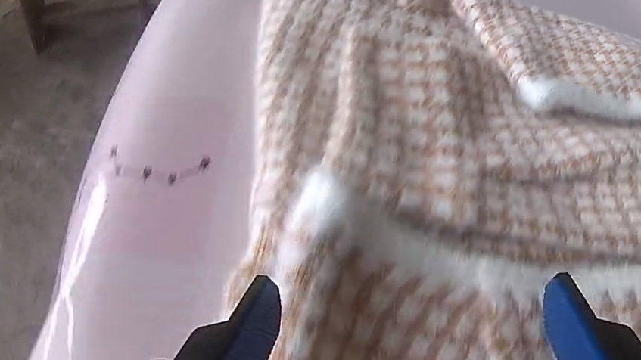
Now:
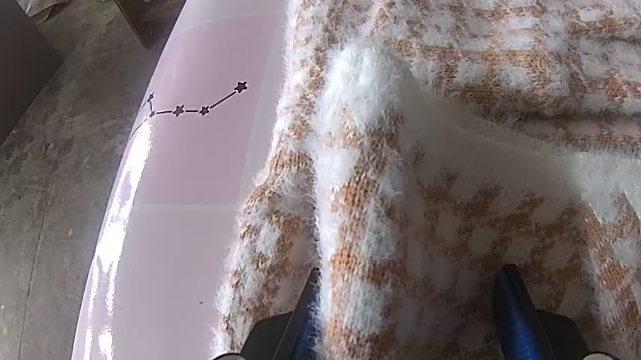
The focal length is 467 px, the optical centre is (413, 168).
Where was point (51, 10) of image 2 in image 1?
out of view
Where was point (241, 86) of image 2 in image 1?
[205, 162]
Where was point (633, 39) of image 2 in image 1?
[522, 182]
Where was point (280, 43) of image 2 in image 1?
[239, 129]
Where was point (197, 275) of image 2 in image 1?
[171, 325]
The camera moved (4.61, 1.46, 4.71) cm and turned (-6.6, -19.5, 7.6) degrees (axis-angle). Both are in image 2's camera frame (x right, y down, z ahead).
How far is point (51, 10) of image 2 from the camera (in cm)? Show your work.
Match in image 1: out of view, so can't triangulate
Depth ≈ 114.5 cm
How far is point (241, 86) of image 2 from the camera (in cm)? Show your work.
Match in image 1: (205, 162)
Lens distortion: too large to triangulate
Depth ≈ 18.6 cm
